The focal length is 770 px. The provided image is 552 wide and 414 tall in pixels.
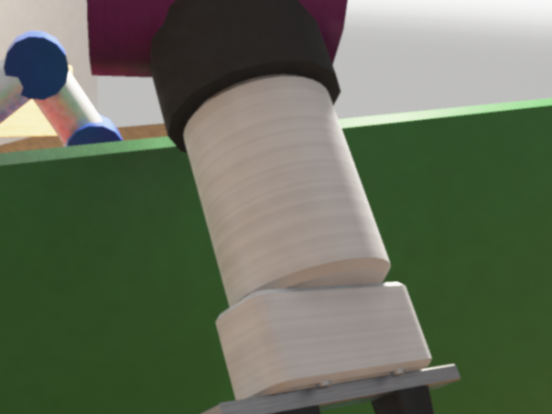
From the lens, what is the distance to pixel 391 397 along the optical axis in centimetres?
26.1

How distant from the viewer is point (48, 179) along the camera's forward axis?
0.308 metres

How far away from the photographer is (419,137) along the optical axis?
1.505 ft

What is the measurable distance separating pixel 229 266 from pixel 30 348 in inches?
4.67

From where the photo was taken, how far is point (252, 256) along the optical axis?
248 mm

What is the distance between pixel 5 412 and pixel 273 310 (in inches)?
6.14

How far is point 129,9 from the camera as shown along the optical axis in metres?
0.277

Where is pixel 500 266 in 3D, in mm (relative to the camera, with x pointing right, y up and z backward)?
(160, -43, -557)

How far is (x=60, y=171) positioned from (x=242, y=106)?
0.093m

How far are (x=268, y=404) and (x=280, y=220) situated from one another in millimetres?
58

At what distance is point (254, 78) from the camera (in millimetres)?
269

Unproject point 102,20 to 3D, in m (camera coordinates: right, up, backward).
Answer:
(-0.063, 0.068, -0.278)

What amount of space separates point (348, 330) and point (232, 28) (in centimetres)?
11.0

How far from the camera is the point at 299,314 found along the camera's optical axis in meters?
0.239

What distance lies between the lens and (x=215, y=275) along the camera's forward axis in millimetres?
381

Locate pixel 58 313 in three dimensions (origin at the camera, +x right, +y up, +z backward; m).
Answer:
(-0.094, -0.046, -0.327)

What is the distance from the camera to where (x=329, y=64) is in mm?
281
